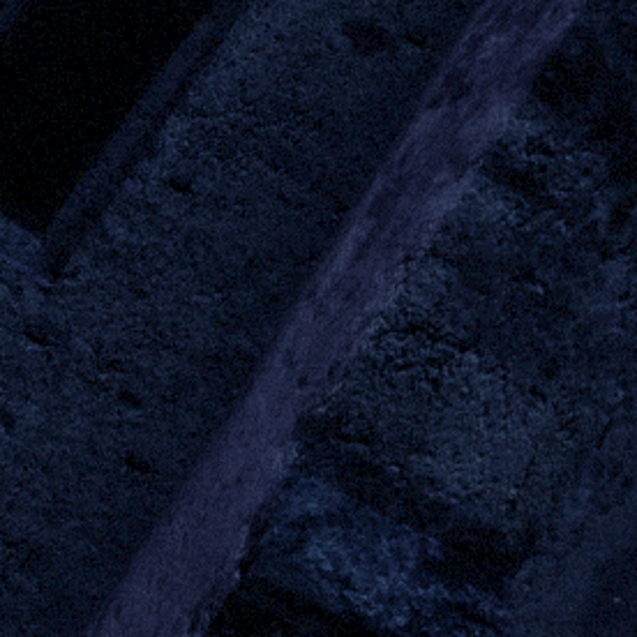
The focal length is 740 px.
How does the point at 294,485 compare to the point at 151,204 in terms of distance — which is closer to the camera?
the point at 294,485

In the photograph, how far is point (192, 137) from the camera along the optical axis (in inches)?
110

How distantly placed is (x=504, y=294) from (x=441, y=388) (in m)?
0.26

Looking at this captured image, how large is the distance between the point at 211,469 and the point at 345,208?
3.21 ft

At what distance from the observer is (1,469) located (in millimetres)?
2891

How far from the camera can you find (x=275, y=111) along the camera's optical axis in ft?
8.99

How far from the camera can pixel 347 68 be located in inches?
106

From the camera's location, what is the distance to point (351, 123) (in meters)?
2.67

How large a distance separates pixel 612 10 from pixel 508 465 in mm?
1096

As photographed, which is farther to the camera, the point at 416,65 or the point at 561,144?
the point at 416,65

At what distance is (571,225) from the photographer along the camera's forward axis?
164 centimetres

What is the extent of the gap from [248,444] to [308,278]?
76cm

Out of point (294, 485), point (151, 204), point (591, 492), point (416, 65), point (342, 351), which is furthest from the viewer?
point (591, 492)

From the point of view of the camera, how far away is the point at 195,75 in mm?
2979

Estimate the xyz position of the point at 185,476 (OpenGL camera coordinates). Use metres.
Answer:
(-0.41, -0.52, -2.67)

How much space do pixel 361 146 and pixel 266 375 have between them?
0.89 metres

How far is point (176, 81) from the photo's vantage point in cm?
299

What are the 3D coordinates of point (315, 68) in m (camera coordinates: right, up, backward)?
(0.01, 0.92, -2.71)

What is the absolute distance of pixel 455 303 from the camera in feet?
5.33

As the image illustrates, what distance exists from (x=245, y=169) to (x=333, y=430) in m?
1.40

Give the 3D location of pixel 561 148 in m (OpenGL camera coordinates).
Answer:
(0.56, 0.39, -1.61)

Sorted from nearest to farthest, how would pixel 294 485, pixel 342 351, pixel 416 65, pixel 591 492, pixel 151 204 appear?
pixel 294 485
pixel 342 351
pixel 416 65
pixel 151 204
pixel 591 492
